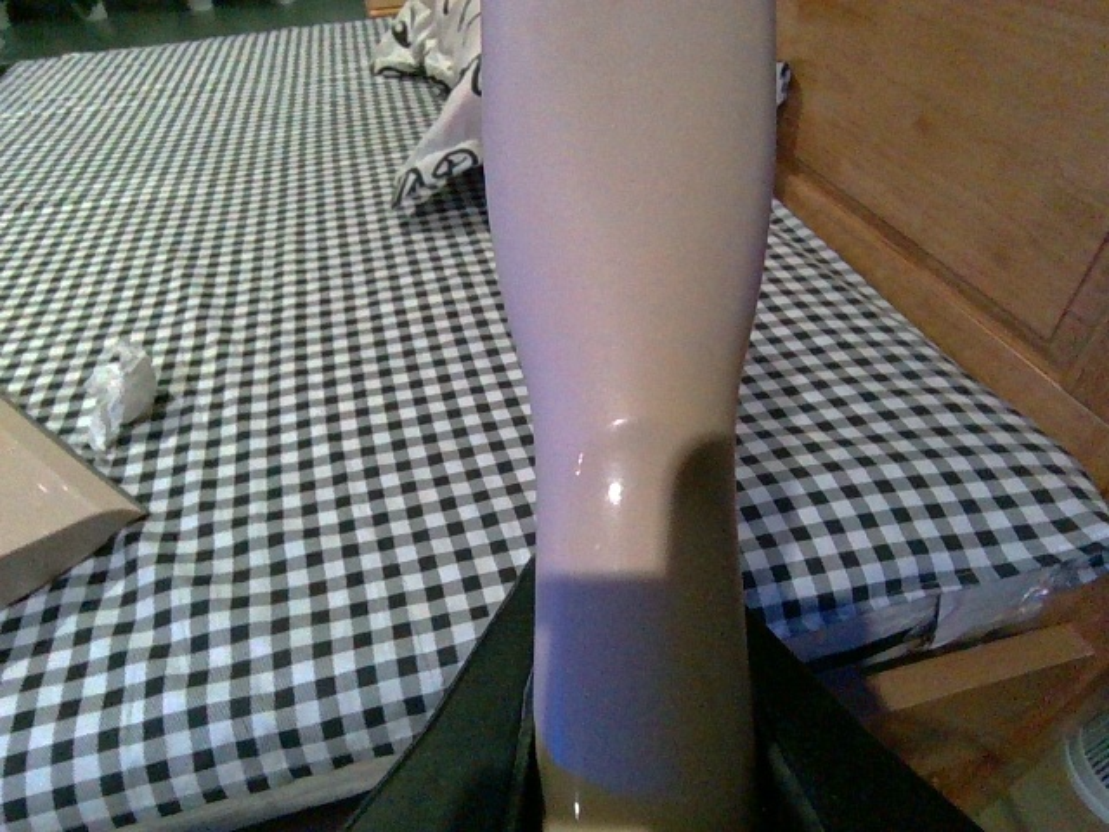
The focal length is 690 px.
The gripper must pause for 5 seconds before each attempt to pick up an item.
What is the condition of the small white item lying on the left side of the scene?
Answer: Crumpled
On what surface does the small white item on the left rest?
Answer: A bed with a checked sheet
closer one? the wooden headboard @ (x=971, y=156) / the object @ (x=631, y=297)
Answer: The object @ (x=631, y=297).
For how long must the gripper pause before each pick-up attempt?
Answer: 5 seconds
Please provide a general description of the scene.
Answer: A smooth, glossy beige object with a purple tint stands upright in the foreground, in front of a bed covered with a black-and-white checked sheet. A small crumpled white item and the corner of a tan, box-like object are on the left, and patterned white fabric lies towards the back. A brown wooden panel runs along the right side.
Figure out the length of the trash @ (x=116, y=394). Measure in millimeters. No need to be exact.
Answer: About 80 millimeters.
